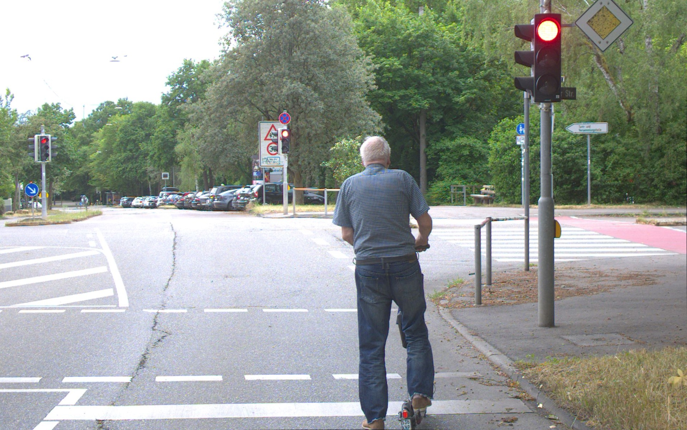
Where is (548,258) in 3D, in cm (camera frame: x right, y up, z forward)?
(386, -89, 2285)

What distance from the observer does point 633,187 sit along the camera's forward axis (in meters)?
43.8

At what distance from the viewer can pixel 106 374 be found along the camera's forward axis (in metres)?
9.81

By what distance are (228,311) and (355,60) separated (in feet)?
125

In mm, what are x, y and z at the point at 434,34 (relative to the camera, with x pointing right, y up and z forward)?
(4582, 8580, 60360)

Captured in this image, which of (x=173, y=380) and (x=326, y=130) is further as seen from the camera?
(x=326, y=130)

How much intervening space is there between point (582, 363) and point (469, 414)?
202cm

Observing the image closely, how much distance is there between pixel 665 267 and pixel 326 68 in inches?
1266

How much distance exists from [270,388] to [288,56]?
142 feet

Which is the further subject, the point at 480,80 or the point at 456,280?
the point at 480,80

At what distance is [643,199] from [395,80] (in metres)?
19.5

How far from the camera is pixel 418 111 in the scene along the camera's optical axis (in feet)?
200

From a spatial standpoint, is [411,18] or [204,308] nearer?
[204,308]

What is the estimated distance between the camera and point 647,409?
7.03 metres

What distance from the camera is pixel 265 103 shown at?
55170mm

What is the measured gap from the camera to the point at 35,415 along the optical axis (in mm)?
8124

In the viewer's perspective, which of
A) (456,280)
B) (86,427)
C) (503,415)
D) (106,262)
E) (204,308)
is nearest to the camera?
(86,427)

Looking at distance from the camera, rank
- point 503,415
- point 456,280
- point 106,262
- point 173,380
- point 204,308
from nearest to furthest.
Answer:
point 503,415 → point 173,380 → point 204,308 → point 456,280 → point 106,262

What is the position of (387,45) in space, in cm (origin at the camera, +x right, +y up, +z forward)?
(234, 820, 6146)

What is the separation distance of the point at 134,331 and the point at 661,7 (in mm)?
32660

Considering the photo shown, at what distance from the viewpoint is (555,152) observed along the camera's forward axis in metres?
44.4

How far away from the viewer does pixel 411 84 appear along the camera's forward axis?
6203cm

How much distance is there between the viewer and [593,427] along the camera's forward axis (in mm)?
7404
